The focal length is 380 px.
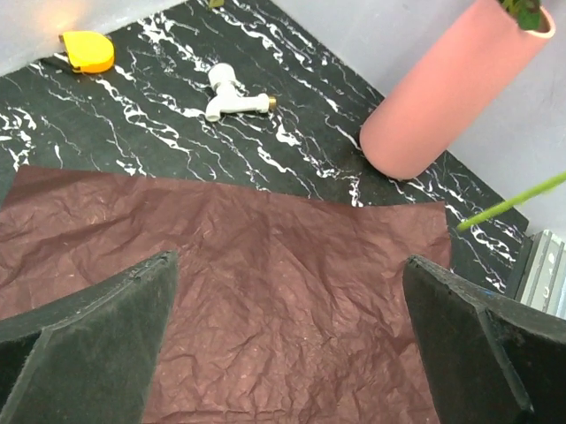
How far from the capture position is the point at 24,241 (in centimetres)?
39.4

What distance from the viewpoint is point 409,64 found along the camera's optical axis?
2.109 ft

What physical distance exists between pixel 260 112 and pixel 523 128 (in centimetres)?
41.3

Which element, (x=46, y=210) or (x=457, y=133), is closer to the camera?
(x=46, y=210)

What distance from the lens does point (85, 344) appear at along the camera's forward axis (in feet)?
0.283

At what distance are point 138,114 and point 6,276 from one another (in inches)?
9.76

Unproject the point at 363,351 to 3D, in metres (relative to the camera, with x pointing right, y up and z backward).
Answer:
(0.097, -0.169, -0.458)

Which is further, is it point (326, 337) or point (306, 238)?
point (306, 238)

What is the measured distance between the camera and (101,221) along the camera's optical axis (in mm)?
431

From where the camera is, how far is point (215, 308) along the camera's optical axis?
1.408ft

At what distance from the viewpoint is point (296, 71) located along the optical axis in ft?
2.150

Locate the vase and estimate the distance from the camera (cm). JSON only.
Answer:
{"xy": [447, 89], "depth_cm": 46.8}

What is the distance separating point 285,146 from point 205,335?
29.2 centimetres

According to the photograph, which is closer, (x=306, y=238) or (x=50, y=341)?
(x=50, y=341)

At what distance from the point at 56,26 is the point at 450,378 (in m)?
0.585

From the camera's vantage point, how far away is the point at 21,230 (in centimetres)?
39.7

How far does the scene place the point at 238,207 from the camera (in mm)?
495

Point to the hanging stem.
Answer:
(563, 176)

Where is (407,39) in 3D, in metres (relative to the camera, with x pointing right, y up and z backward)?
(0.204, 0.284, -0.620)
